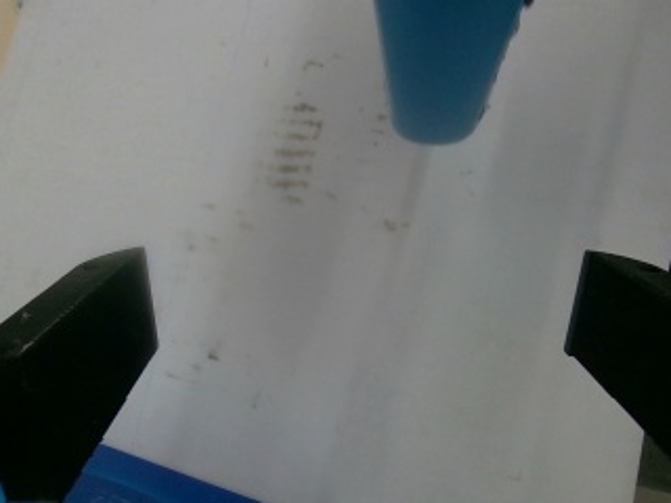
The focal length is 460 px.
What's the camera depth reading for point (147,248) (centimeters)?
31.8
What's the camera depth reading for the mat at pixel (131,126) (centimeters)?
33.7
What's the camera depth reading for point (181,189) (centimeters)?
32.2
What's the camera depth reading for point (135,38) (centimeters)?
35.0
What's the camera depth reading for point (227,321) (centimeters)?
30.2
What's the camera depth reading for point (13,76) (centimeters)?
36.1
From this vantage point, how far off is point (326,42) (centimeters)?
32.5
